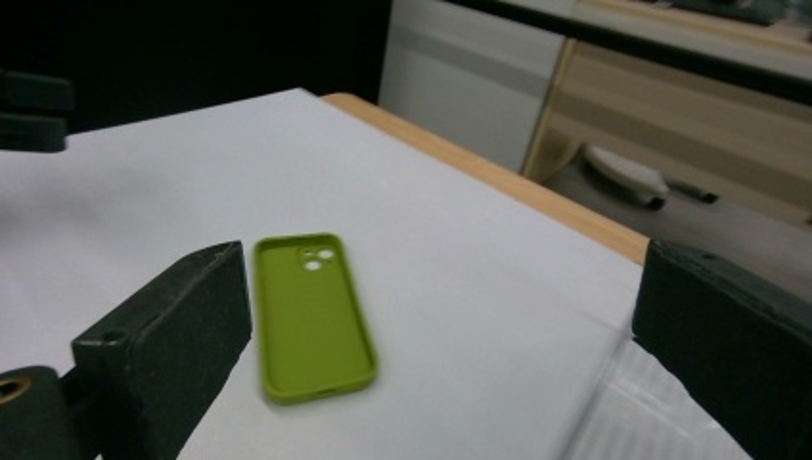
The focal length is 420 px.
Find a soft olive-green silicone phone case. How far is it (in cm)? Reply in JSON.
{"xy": [316, 355], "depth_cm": 28.6}
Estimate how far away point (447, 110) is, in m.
1.730
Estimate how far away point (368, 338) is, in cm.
29.4
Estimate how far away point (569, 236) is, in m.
0.444
